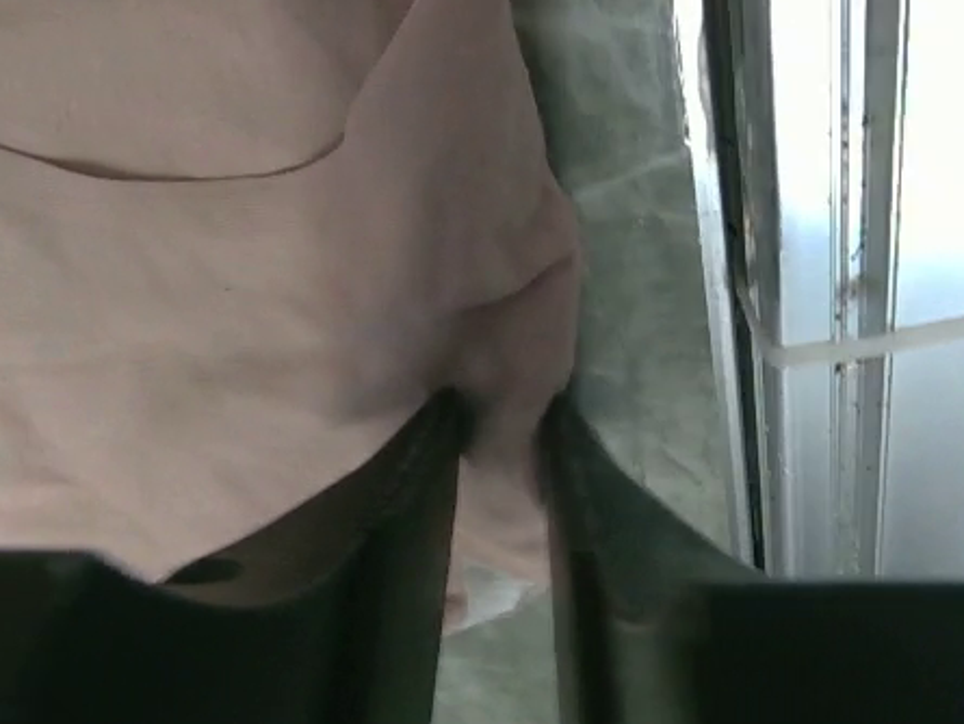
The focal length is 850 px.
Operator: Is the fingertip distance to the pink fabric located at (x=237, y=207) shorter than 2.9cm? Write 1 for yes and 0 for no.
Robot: 0
